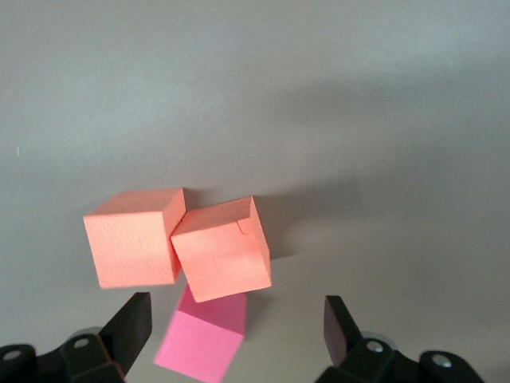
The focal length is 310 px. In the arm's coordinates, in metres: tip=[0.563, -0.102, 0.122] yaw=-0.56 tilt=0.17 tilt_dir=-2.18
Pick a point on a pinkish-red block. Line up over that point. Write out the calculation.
Pinkish-red block: at (204, 337)
Spot straight below the gripper: (244, 254)
Offset right in the picture ≈ -0.037 m
Offset up in the picture ≈ -0.077 m
Picture right, in the arm's axes = (cos(yaw), sin(yaw)) = (cos(-0.56), sin(-0.56)) = (0.847, -0.531)
Picture up, in the arm's axes = (-sin(yaw), cos(yaw)) = (0.531, 0.847)
Move = offset right * picture right + offset up * picture up = -0.037 * (0.847, -0.531) + (-0.077) * (0.531, 0.847) = (-0.072, -0.046) m
Goal = tip + move = (0.563, -0.102) + (-0.072, -0.046) = (0.491, -0.148) m
Length of the move = sqrt((-0.072)^2 + (-0.046)^2) = 0.085 m
Lined up to begin with (within 0.02 m)? 0.085 >= 0.02, so no
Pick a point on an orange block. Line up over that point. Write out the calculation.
Orange block: at (130, 229)
Spot straight below the gripper: (244, 254)
Offset right in the picture ≈ -0.083 m
Offset up in the picture ≈ 0.021 m
Picture right, in the arm's axes = (cos(yaw), sin(yaw)) = (cos(-0.56), sin(-0.56)) = (0.847, -0.531)
Picture up, in the arm's axes = (-sin(yaw), cos(yaw)) = (0.531, 0.847)
Move = offset right * picture right + offset up * picture up = -0.083 * (0.847, -0.531) + 0.021 * (0.531, 0.847) = (-0.059, 0.062) m
Goal = tip + move = (0.563, -0.102) + (-0.059, 0.062) = (0.504, -0.040) m
Length of the move = sqrt((-0.059)^2 + 0.062^2) = 0.086 m
Lined up to begin with (within 0.02 m)? 0.086 >= 0.02, so no
